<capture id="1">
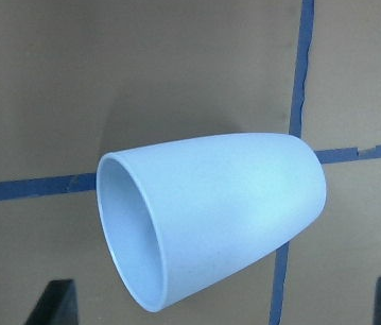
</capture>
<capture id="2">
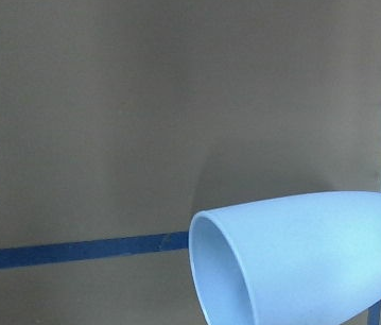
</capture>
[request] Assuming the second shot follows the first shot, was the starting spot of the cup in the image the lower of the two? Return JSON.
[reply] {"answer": "no"}
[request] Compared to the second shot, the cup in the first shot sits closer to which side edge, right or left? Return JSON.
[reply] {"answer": "left"}
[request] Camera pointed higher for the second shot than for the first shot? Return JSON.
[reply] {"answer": "yes"}
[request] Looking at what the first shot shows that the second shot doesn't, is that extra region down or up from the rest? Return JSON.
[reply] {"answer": "down"}
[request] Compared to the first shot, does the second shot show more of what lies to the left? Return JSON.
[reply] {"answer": "yes"}
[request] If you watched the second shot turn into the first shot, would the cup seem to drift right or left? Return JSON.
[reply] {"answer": "left"}
